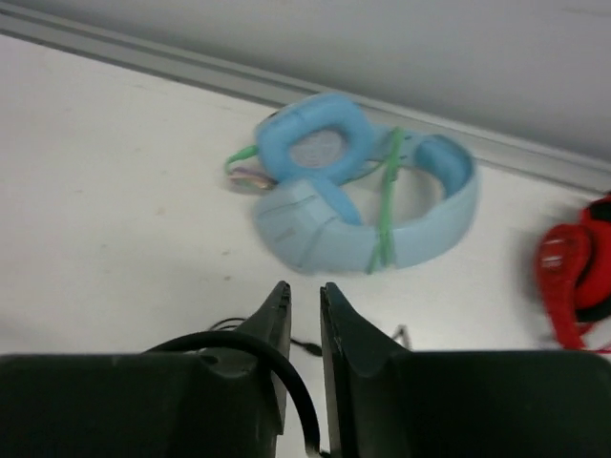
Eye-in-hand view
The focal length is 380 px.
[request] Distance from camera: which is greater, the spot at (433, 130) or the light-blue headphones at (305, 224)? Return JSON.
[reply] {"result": "spot at (433, 130)"}
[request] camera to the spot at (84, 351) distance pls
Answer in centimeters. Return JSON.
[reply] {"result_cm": 37.6}
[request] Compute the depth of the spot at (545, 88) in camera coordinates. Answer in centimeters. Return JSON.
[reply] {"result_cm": 39.5}
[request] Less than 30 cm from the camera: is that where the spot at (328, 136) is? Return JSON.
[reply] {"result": false}
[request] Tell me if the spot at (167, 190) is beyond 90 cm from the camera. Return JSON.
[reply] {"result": false}
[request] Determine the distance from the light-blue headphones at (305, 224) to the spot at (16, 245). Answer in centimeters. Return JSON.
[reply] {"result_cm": 33.2}
